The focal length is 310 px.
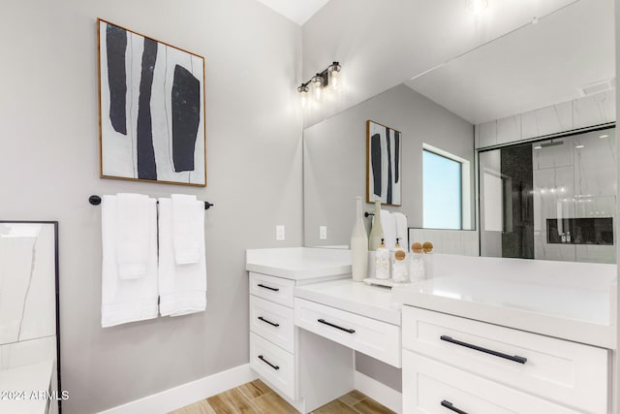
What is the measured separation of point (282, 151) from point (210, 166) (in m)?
0.61

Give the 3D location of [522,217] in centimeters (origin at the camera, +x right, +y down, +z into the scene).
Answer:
(92, 5, 136)

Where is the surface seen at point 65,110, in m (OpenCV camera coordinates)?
(-1.24, -0.49, 1.59)

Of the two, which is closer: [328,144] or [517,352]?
[517,352]

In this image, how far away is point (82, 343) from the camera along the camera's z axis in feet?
5.26

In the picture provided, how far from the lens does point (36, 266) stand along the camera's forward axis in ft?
4.82

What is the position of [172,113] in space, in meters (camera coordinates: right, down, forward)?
(-0.83, -0.56, 1.89)

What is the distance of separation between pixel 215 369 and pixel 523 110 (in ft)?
7.40

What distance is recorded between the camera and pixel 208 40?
210 cm

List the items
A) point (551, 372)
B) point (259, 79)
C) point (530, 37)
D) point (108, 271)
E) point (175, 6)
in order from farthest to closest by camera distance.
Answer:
point (259, 79), point (175, 6), point (108, 271), point (530, 37), point (551, 372)

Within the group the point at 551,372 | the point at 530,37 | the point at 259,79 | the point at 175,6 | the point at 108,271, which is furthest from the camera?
the point at 259,79

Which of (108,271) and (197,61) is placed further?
(197,61)

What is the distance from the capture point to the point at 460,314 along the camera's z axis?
3.35ft

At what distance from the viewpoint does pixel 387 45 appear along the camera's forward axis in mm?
1969

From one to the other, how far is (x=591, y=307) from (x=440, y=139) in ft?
3.41

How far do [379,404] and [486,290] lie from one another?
1166mm

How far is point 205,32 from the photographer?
82.0 inches

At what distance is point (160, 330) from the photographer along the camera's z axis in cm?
184

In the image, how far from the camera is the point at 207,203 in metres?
2.01

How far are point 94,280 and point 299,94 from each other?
193 cm

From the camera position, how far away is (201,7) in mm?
2068

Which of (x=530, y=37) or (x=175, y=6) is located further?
(x=175, y=6)

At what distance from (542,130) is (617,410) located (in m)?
1.03
